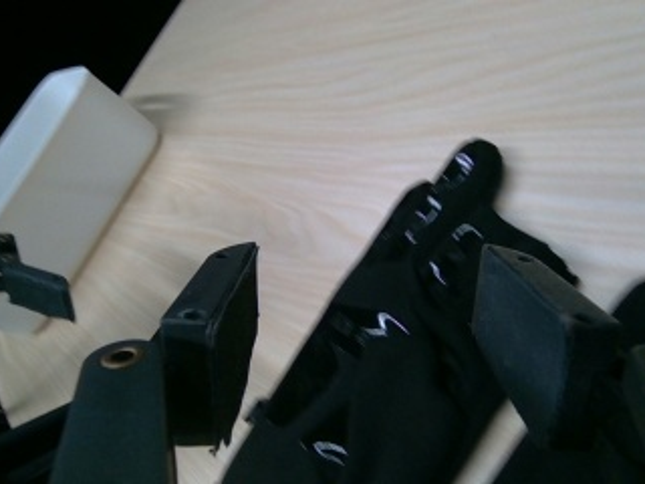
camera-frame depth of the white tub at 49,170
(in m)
0.405

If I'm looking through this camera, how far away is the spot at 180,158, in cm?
44.0

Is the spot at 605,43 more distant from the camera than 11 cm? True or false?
True

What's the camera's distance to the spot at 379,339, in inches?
7.8

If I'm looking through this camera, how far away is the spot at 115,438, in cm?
5.2

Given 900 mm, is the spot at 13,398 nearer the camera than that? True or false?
True

